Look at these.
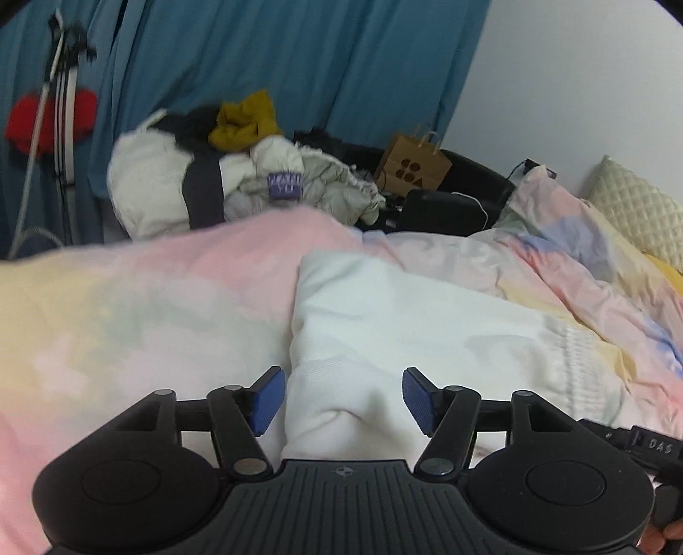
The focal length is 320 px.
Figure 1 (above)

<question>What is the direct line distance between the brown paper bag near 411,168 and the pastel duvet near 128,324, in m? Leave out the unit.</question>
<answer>1.389</answer>
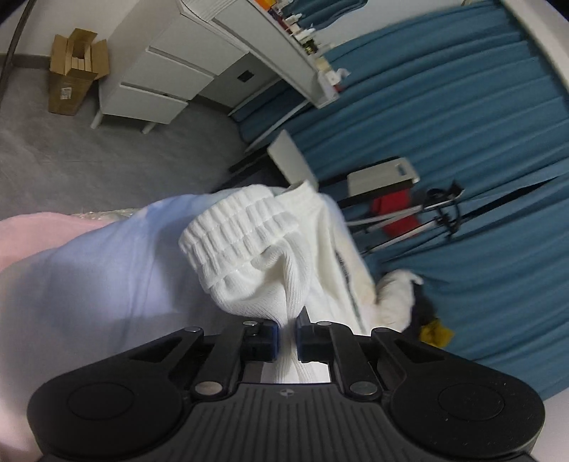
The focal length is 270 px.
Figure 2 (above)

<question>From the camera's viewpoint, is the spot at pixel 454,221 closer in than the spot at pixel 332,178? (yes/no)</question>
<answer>Yes</answer>
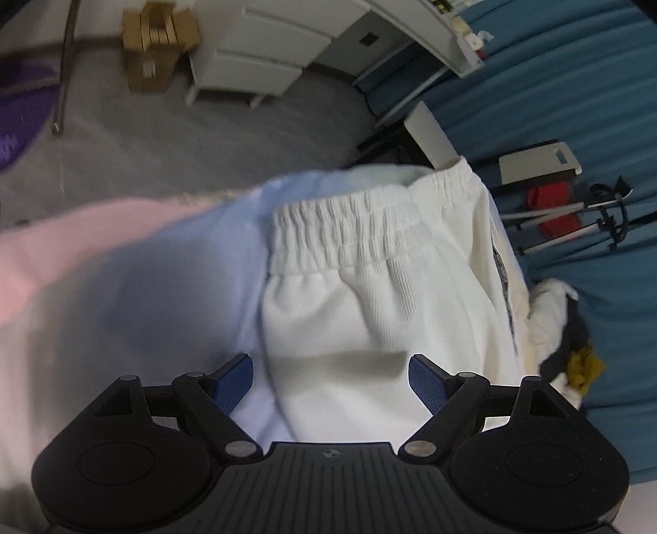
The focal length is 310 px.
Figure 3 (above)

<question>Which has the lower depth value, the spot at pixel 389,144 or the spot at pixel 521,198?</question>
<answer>spot at pixel 389,144</answer>
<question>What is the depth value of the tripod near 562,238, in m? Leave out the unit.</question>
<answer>1.110</answer>
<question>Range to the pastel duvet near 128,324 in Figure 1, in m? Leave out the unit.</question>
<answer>0.288</answer>
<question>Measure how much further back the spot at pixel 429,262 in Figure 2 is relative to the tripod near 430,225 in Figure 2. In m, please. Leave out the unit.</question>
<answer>0.288</answer>
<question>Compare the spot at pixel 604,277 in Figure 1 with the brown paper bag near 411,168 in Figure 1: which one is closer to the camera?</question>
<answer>spot at pixel 604,277 in Figure 1</answer>
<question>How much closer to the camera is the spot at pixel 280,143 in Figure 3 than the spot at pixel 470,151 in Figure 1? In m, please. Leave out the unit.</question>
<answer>0.406</answer>
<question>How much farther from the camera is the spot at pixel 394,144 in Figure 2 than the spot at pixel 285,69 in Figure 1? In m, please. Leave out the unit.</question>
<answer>0.398</answer>
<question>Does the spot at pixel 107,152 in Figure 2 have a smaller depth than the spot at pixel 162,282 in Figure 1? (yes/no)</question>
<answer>No</answer>
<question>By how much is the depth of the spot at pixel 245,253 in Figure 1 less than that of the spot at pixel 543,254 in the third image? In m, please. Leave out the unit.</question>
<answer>0.999</answer>
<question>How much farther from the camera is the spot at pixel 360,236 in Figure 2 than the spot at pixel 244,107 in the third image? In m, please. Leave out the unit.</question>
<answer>0.620</answer>
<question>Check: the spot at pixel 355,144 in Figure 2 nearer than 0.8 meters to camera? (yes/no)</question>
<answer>No</answer>
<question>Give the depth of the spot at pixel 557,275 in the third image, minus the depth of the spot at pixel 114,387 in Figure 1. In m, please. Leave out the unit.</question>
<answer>1.141</answer>
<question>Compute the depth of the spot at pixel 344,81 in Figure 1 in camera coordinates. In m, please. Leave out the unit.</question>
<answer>1.255</answer>
